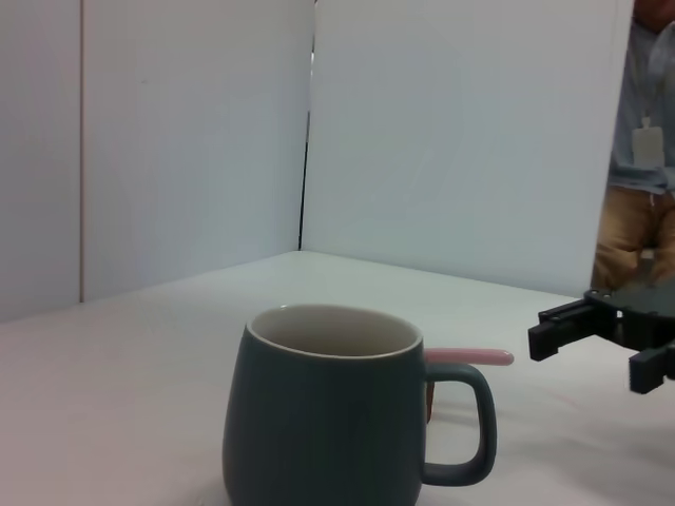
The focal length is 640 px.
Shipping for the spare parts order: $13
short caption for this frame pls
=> Dark mug on a white table
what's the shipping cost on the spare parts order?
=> $13
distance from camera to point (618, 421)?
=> 0.431 m
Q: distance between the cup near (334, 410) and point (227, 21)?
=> 0.595 m
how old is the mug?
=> Can't tell from the photo.
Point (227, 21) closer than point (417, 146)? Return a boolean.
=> true
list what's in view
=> A dark mug, a pink rod-like object behind it, a white table and panels, black gripper parts, and a partly visible person wearing a badge.
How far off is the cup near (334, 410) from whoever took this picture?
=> 0.246 m
